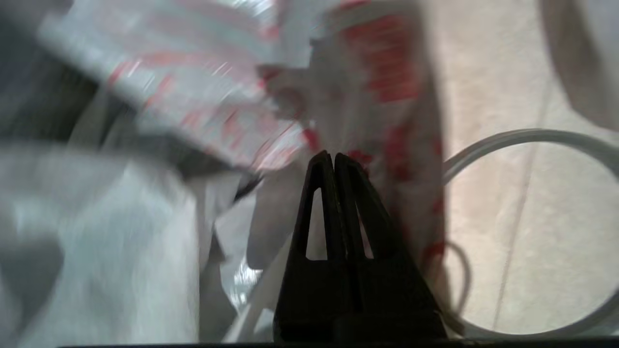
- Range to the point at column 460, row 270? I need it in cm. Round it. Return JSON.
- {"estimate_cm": 36}
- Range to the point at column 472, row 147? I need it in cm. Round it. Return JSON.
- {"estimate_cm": 34}
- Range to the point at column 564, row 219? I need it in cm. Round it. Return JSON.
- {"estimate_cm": 34}
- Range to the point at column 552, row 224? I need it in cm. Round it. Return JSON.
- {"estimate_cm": 35}
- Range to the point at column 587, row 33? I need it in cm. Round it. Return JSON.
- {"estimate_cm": 32}
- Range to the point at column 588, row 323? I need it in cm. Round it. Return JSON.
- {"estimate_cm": 36}
